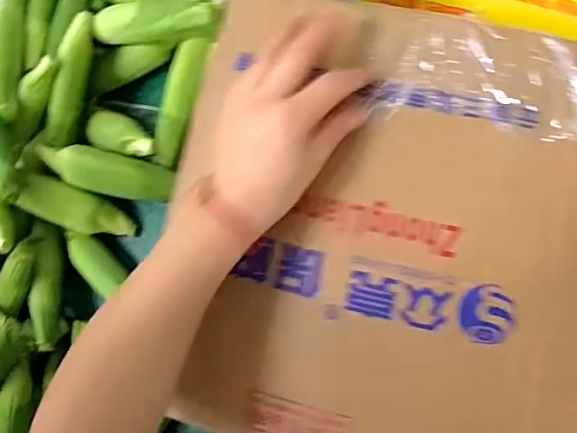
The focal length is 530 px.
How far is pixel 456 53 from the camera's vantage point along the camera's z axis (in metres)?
0.353

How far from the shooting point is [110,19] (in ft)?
2.262

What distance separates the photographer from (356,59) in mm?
367

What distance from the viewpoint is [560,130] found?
0.322m

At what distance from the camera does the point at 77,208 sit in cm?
68.6

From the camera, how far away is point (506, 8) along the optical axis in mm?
401

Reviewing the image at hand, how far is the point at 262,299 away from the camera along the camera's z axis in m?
0.379

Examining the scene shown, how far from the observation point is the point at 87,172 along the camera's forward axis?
26.47 inches

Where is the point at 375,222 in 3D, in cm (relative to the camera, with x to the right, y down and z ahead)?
(6.0, 0.4, 35.8)

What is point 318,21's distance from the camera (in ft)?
1.167
